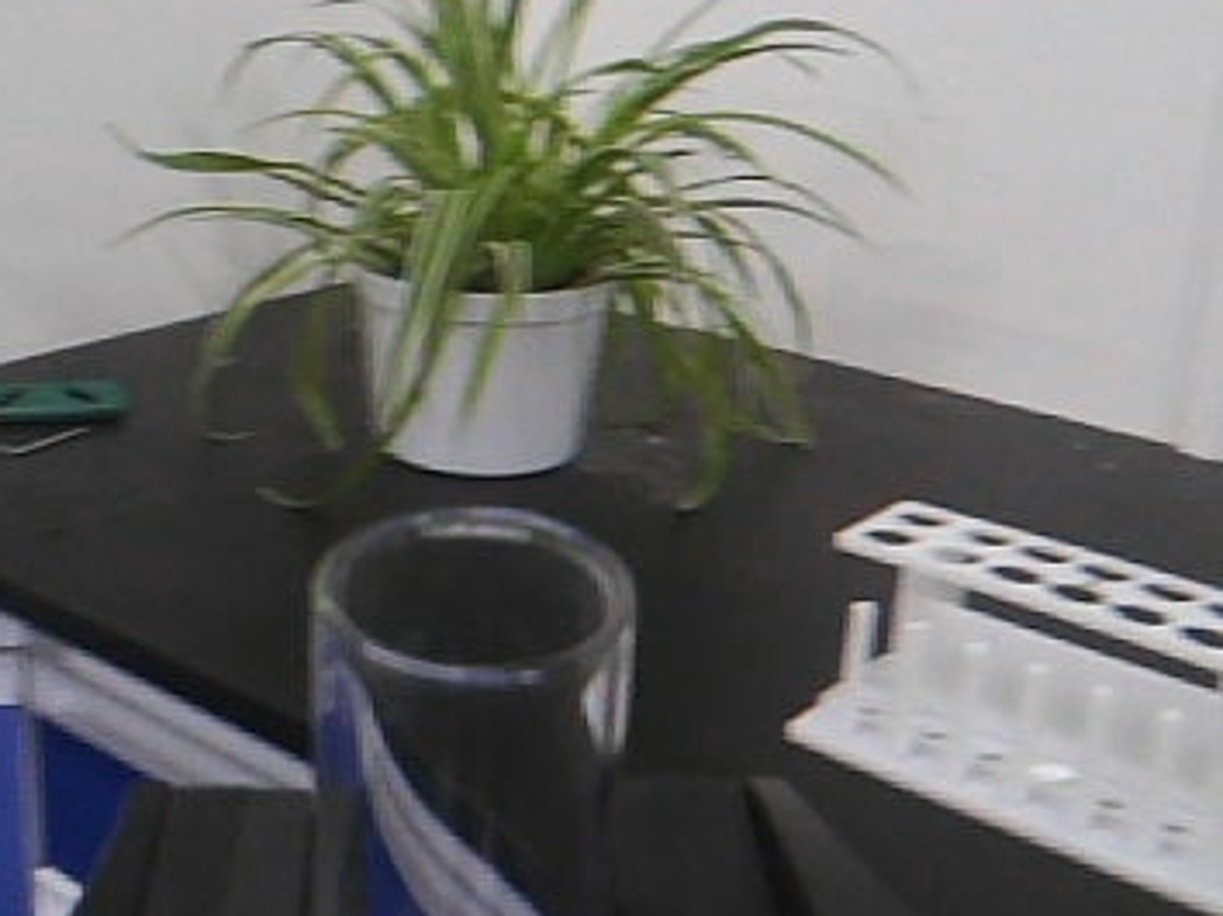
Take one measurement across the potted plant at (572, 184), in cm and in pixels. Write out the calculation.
True span ≈ 55.5 cm
Opposite edges: (143, 148), (832, 206)
Span in the image = √((832 - 143)² + (206 - 148)²) = 691 px
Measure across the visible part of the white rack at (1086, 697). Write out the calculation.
True span ≈ 13.0 cm
Opposite edges: (1038, 840), (1132, 565)
Span in the image = √((1132 - 1038)² + (840 - 565)²) = 291 px
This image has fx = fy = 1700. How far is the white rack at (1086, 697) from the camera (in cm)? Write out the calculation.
Distance = focal length · true span / span in the image = 1700 · 13.0 / 291 = 75.9 cm
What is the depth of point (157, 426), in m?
1.178
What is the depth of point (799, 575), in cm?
99.3
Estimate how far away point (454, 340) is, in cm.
107.0
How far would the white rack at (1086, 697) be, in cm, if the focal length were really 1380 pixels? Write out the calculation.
Distance = focal length · true span / span in the image = 1380 · 13.0 / 291 = 61.6 cm
